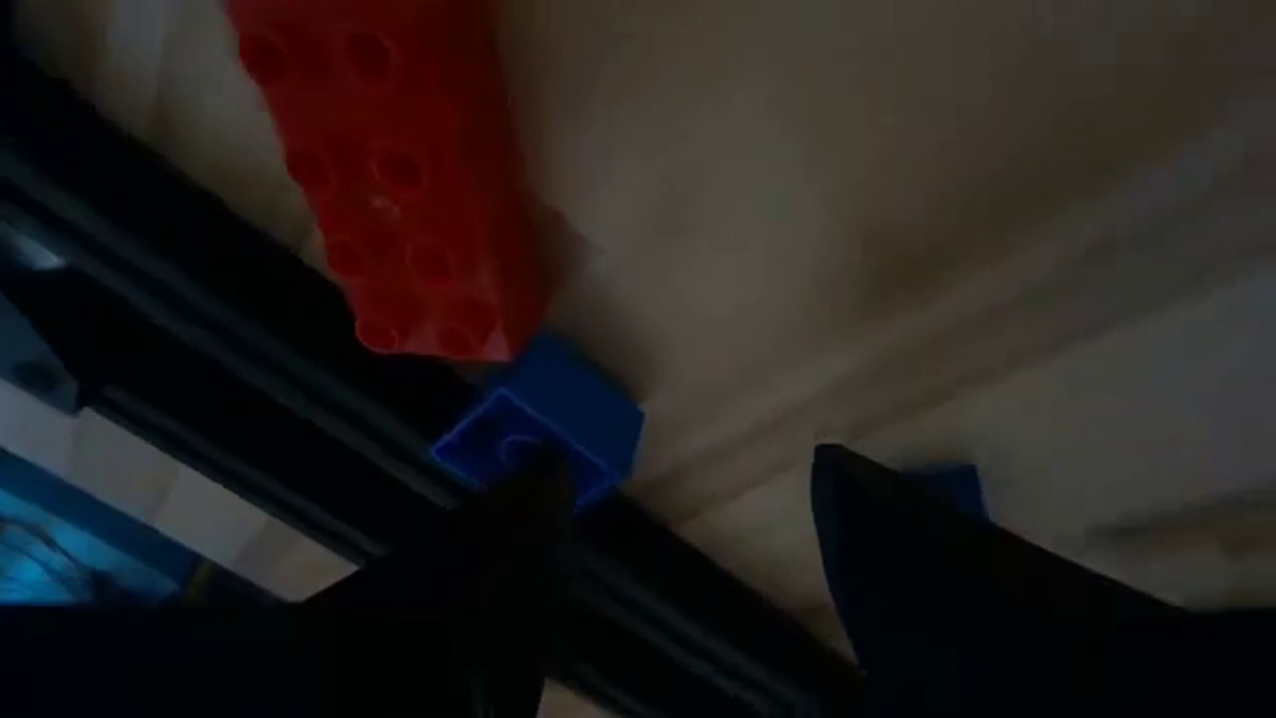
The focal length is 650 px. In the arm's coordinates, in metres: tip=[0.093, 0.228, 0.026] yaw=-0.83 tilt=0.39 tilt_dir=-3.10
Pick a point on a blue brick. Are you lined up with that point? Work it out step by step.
Blue brick: at (551, 405)
Spot straight below the gripper: (729, 370)
Gap right in the image ≈ -0.032 m
Gap up in the image ≈ -0.001 m
Image right, in the arm's axes = (cos(yaw), sin(yaw)) = (cos(-0.83), sin(-0.83)) = (0.675, -0.738)
Image up, in the arm's axes = (-sin(yaw), cos(yaw)) = (0.738, 0.675)
Move = gap right × image right + gap up × image up = -0.032 × (0.675, -0.738) + (-0.001) × (0.738, 0.675) = (-0.022, 0.023) m
New position = tip + move = (0.093, 0.228) + (-0.022, 0.023) = (0.071, 0.251) m
Length of the move = √((-0.022)² + 0.023²) = 0.032 m
Lined up (within 0.02 m)? 0.032 ≥ 0.02, so no
